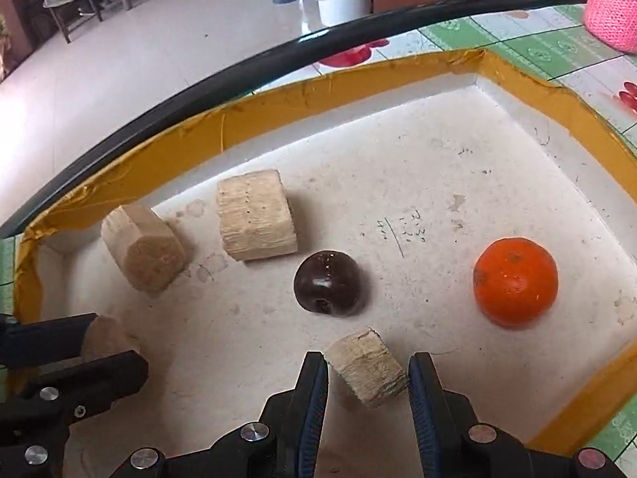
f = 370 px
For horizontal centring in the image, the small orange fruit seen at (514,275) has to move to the left.
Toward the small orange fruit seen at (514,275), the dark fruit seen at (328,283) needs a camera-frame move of 6.9 cm to the right, 0.3 cm up and 0.9 cm back.
